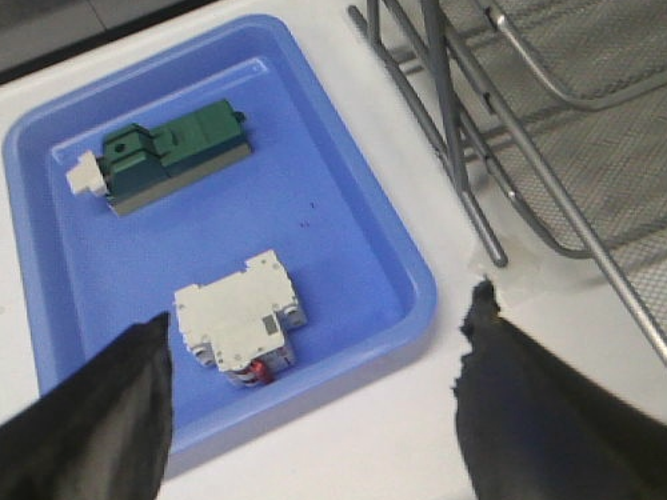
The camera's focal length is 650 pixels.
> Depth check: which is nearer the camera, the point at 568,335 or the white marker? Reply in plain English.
I don't see any white marker in this image.
> Which is the closer of the two, the point at 15,68 or the point at 116,459? Reply in plain English.
the point at 116,459
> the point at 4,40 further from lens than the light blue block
I can't answer that: there isn't a light blue block in the photo.
